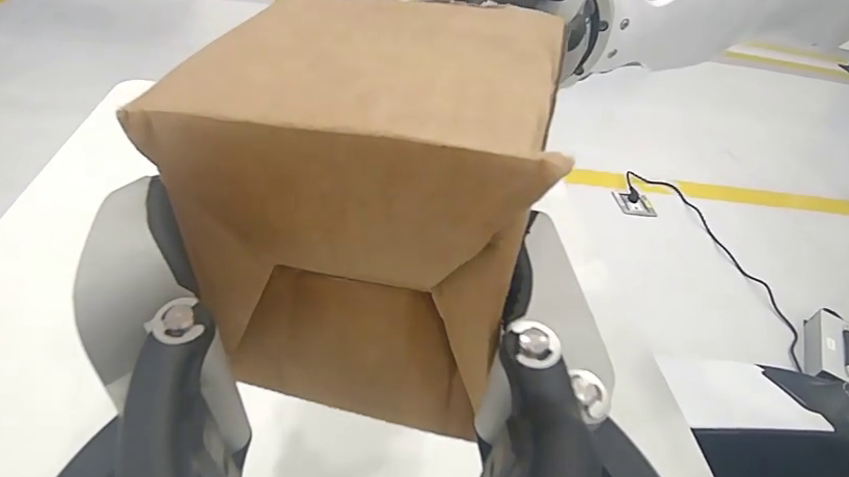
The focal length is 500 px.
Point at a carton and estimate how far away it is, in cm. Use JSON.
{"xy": [353, 108], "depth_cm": 8.6}
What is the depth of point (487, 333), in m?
0.098
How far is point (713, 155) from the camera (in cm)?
201.4
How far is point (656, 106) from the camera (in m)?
2.306
